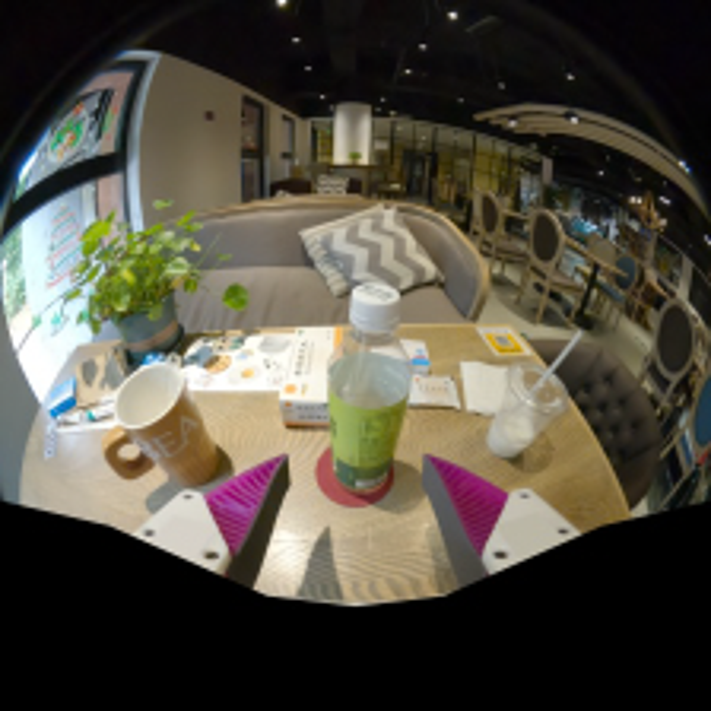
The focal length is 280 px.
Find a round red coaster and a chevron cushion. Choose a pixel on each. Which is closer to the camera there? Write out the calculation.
Round red coaster: pixel (328, 480), depth ≈ 28.7 cm
Chevron cushion: pixel (379, 245), depth ≈ 109.3 cm
Depths: 28.7 < 109.3
Closer to the camera: round red coaster
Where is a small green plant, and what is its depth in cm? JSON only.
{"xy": [131, 261], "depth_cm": 29.7}
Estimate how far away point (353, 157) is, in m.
3.83
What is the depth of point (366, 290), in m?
0.18
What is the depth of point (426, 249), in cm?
120.3
